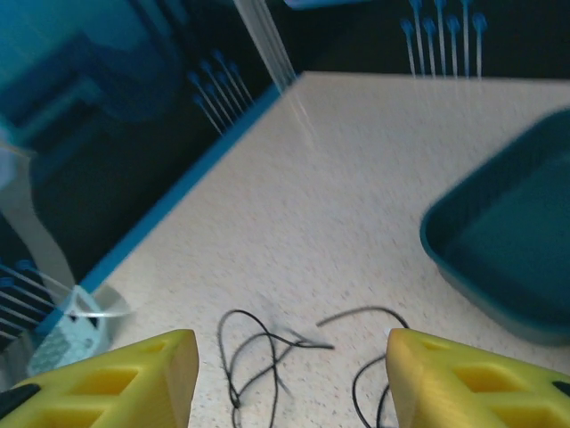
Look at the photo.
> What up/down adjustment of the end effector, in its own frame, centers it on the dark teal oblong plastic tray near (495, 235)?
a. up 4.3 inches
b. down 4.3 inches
b.
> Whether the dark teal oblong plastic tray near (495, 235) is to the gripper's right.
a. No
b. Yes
b.
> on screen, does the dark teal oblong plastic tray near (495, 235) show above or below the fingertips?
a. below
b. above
b.
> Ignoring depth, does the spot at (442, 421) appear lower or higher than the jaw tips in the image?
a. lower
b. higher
a.
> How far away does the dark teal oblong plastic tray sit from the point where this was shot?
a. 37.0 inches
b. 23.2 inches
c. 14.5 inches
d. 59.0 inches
c.
